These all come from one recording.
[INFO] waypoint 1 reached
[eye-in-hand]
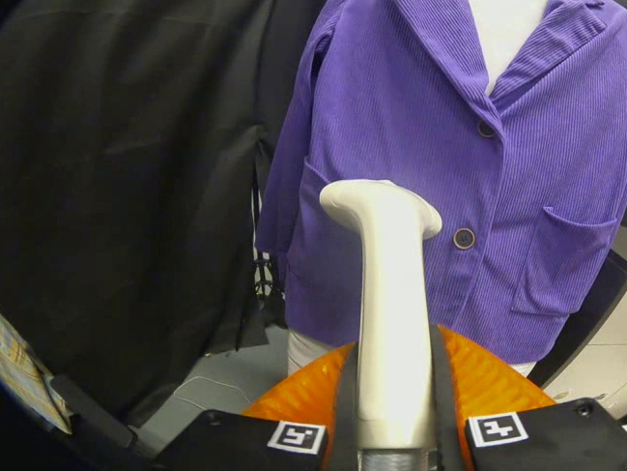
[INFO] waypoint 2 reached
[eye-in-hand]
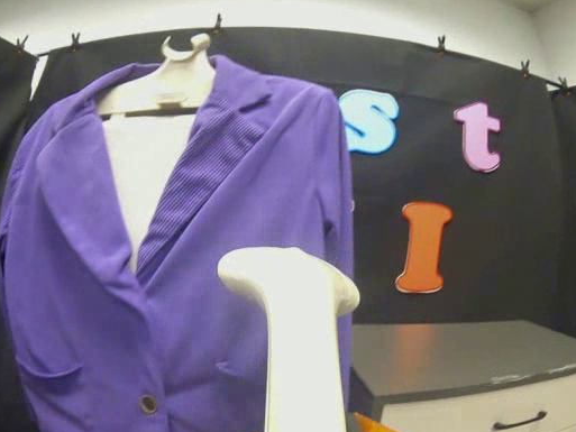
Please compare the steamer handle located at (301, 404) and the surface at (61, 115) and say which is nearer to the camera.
the steamer handle located at (301, 404)
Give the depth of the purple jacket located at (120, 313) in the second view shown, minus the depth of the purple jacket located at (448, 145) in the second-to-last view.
6.9 cm
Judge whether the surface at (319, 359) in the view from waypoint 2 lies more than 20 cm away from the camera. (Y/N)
N
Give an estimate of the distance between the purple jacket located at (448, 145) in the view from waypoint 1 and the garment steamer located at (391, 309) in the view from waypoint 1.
22.7 cm
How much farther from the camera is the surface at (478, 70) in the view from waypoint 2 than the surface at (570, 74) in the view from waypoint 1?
98.3 cm
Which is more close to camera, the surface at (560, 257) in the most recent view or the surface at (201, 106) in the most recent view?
the surface at (201, 106) in the most recent view
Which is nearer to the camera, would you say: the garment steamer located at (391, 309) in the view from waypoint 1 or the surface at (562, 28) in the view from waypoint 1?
the garment steamer located at (391, 309) in the view from waypoint 1
